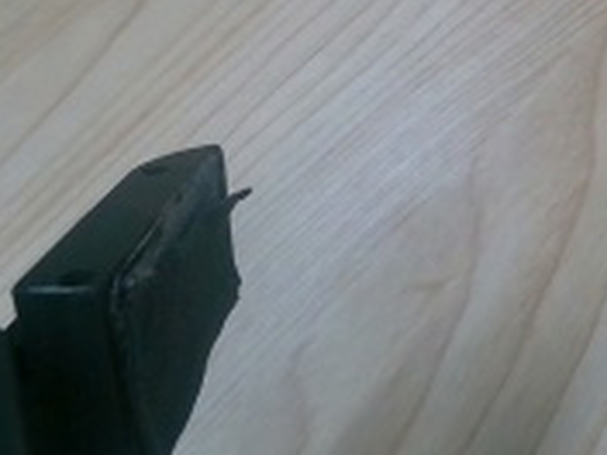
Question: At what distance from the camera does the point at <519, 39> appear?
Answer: 6.5 in from the camera.

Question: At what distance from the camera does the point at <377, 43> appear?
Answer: 6.7 in from the camera.

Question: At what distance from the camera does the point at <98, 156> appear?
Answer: 6.6 in from the camera.

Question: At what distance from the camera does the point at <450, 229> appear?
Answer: 5.8 in from the camera.

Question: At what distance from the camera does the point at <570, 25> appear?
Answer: 6.5 in from the camera.

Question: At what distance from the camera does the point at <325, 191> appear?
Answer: 6.1 in from the camera.

